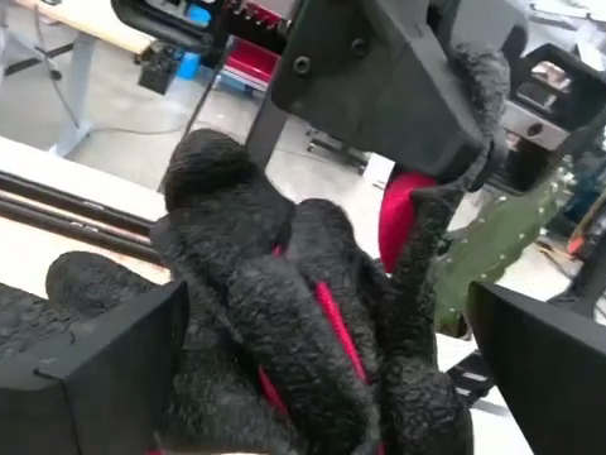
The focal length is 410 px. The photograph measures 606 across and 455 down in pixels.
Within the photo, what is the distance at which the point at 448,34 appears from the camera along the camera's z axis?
0.121m

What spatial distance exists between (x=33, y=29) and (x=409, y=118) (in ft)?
11.842

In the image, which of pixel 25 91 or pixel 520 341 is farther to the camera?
pixel 25 91

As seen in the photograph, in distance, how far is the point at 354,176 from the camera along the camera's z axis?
3.952 meters

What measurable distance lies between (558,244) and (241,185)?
559.4 cm

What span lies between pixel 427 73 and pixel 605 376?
6.7cm

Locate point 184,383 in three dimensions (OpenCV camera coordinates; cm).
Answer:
(-2.9, 3.8, 9.8)

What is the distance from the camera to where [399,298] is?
4.31 inches

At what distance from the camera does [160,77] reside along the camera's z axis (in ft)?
6.136

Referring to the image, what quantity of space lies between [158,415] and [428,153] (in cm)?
8.2

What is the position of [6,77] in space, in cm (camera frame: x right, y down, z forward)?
(-186.5, -94.2, 251.8)

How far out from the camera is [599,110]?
0.162 meters

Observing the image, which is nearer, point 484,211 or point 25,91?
point 484,211

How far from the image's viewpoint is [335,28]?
4.82 inches

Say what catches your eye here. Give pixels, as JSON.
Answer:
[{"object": "glove", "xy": [304, 316]}]

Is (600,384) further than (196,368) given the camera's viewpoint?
No

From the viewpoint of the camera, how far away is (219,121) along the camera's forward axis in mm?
3555

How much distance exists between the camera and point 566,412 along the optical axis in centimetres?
7.5
